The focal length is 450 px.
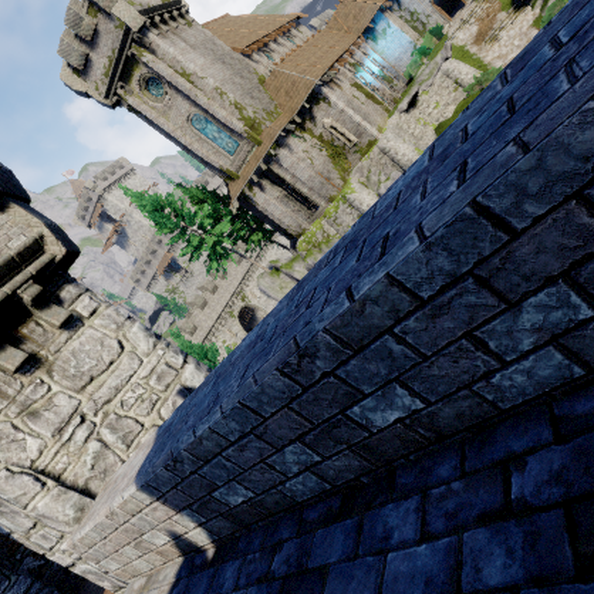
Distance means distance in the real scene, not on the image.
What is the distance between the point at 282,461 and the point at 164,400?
18.3ft

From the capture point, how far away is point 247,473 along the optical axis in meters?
3.43

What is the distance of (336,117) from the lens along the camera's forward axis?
3094cm

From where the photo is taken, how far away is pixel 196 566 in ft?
15.7

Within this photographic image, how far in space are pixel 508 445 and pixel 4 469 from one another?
6724mm

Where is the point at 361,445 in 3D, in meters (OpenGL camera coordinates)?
(0.39, -0.88, -2.76)

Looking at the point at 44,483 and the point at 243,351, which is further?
the point at 44,483

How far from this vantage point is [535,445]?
204 centimetres

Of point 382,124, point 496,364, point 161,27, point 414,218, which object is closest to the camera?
point 414,218

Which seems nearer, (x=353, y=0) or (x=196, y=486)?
(x=196, y=486)

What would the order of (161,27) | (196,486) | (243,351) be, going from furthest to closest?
(161,27), (196,486), (243,351)

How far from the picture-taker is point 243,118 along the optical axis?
3002 centimetres

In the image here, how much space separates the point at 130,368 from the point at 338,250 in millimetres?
6449

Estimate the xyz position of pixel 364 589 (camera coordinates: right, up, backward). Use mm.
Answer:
(357, -1514, -2442)

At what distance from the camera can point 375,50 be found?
4086 cm

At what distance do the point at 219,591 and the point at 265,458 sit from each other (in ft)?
5.21

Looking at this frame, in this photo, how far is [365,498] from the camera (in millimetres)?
2935

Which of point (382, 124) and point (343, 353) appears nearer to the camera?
point (343, 353)

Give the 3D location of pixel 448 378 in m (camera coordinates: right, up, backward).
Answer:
(0.73, -0.39, -2.19)

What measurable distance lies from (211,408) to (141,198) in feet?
113

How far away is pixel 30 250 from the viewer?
7.86 meters

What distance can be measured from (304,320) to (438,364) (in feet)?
2.37

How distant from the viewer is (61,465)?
6.87 metres
